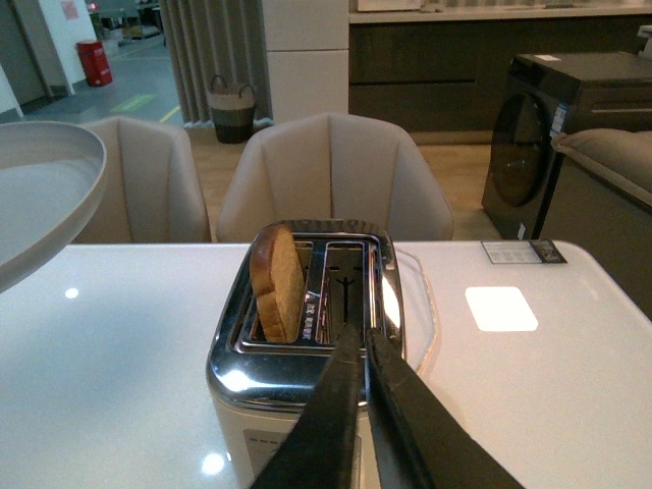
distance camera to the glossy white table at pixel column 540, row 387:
50.6 cm
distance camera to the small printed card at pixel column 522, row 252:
74.6 cm
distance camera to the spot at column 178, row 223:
92.0 cm
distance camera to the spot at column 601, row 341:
56.8 cm
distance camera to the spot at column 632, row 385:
50.8 cm
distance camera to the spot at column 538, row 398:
49.4 cm
